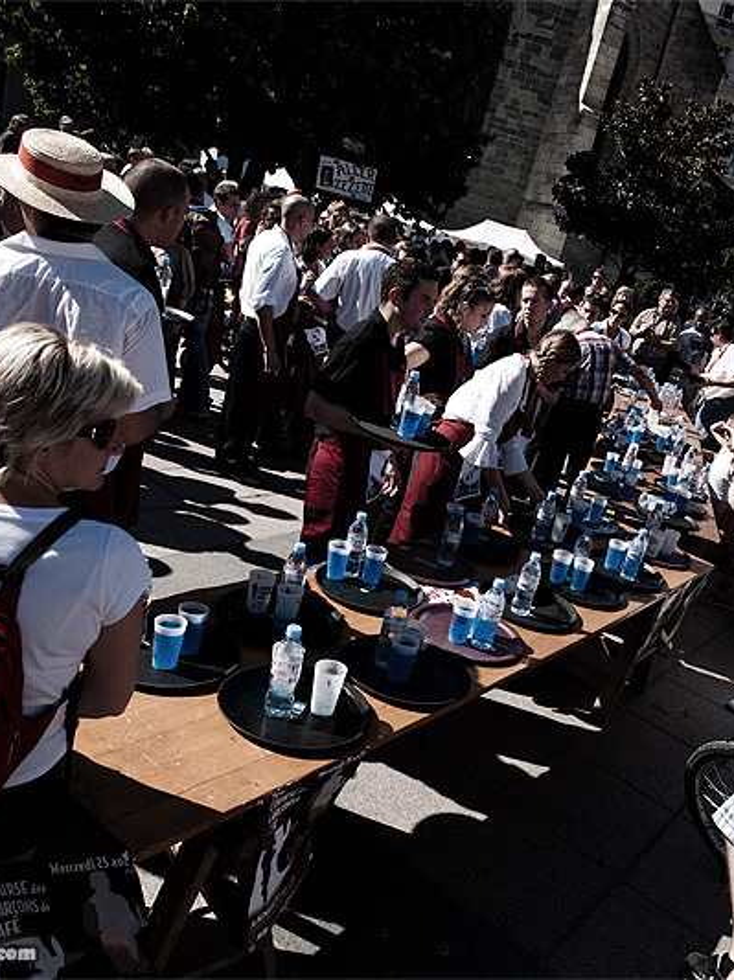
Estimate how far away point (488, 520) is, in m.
4.562
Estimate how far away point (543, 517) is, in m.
4.609
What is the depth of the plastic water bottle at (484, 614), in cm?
323.4
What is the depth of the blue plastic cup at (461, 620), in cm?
321.2
